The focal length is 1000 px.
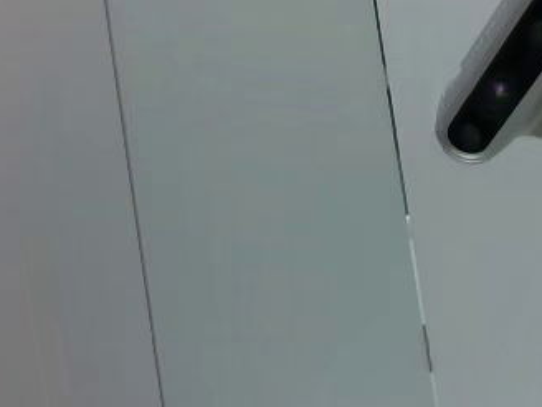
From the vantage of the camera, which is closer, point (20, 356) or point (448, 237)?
point (20, 356)

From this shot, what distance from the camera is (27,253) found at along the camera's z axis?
549 mm

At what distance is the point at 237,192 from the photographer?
728 mm

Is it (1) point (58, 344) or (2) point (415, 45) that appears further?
(2) point (415, 45)

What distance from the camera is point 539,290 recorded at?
2.931 ft

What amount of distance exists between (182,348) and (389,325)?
28.9cm

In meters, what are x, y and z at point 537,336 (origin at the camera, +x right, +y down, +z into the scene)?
(0.233, 0.117, 0.897)

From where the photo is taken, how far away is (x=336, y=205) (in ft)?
2.772

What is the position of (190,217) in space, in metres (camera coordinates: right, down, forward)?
(-0.054, 0.010, 0.680)

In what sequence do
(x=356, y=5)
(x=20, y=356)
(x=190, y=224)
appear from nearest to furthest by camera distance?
(x=20, y=356)
(x=190, y=224)
(x=356, y=5)

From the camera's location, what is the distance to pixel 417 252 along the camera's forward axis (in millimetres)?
943

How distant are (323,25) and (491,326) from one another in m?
0.309

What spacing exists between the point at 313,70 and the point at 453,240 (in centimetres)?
21.4

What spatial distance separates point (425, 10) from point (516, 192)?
0.595 ft

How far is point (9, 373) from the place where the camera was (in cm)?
52.7

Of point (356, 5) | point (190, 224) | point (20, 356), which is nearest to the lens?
point (20, 356)

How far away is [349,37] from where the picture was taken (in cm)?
89.3

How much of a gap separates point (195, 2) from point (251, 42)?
6.8 centimetres

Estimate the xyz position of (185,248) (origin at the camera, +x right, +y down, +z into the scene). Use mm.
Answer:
(-57, 31, 670)

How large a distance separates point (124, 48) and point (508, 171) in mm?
399

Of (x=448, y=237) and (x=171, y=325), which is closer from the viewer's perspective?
(x=171, y=325)

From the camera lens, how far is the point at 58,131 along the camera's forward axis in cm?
58.3

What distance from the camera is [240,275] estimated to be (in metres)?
0.719
